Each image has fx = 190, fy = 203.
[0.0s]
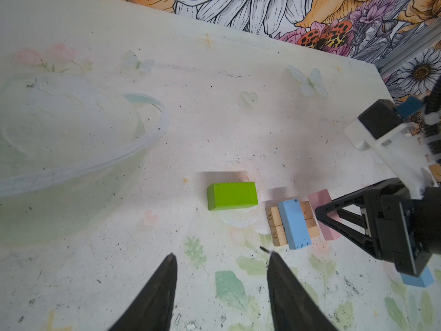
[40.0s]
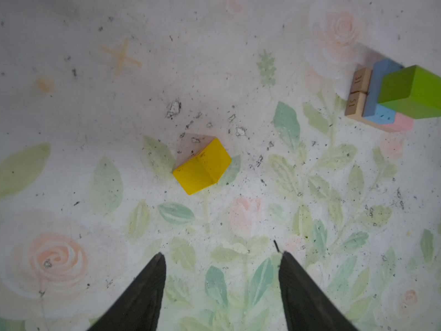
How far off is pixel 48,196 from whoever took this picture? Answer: Close to 6.3 inches.
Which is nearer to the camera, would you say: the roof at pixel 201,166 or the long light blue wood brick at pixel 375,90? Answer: The roof, it seems.
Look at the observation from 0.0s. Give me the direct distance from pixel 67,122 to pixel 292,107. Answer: 14.7 inches or so.
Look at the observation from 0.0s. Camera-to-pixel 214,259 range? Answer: Maybe 9.2 inches.
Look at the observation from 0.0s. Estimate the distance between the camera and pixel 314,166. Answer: Its depth is about 13.5 inches.
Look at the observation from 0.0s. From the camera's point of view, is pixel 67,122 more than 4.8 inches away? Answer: Yep
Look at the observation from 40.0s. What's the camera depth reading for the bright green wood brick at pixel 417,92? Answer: About 6.6 inches.
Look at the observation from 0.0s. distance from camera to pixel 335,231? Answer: 9.8 inches, roughly.
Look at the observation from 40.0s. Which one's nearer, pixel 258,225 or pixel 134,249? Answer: Pixel 134,249 is closer to the camera.
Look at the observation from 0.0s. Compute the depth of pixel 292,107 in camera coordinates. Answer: That's 14.9 inches.
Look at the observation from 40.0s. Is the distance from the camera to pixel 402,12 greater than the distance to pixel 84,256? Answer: Yep
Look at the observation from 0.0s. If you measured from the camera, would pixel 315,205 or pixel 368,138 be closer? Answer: Pixel 368,138 is the nearer one.
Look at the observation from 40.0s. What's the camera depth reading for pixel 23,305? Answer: Roughly 6.5 inches.
